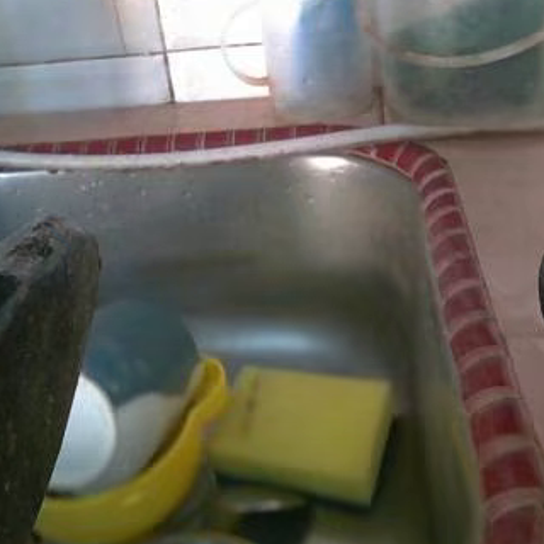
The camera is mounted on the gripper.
**Question:** In the displayed image, does the yellow sponge located at (x=298, y=430) lie down or up relative to the bowl located at (x=113, y=515)?
**Answer:** Up.

**Question:** Does the yellow sponge located at (x=298, y=430) come in wider than 18 centimetres?
**Answer:** No.

**Question:** In the wrist camera image, does the bowl located at (x=113, y=515) need to be moved right or left to be at the yellow sponge located at (x=298, y=430)?
**Answer:** Right.

